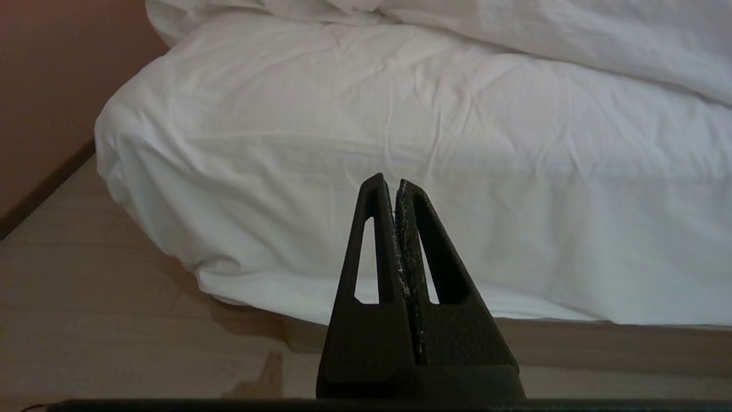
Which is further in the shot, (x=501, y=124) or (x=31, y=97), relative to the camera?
(x=31, y=97)

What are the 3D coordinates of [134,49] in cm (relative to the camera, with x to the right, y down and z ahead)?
(-94.8, -64.5, 148.7)

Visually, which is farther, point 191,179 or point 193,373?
point 193,373

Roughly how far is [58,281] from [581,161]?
115.5 cm

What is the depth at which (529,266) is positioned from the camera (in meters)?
0.457

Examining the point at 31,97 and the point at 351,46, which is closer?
the point at 351,46

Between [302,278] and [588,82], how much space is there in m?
0.425

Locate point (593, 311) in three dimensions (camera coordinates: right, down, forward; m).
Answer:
(0.287, 0.131, 0.470)

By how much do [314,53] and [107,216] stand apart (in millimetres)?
938

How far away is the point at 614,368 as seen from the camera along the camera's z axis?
2.419ft

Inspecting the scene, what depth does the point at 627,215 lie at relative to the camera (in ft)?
1.313

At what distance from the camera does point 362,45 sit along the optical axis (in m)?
0.499

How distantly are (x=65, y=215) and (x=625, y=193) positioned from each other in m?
1.341

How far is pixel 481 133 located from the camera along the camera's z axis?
0.382m

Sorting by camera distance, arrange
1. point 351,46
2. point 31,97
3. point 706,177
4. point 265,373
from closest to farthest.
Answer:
point 706,177, point 351,46, point 265,373, point 31,97

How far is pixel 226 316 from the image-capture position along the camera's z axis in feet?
2.756

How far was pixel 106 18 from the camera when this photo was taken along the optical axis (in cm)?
133.5

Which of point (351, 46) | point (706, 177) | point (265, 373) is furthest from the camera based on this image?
point (265, 373)

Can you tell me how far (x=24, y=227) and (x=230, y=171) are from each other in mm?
1036

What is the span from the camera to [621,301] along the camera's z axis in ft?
1.510

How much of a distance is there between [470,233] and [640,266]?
8.16 inches

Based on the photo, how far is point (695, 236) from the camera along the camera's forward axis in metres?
0.408

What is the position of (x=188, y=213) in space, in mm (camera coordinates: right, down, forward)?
(-220, 6, 452)
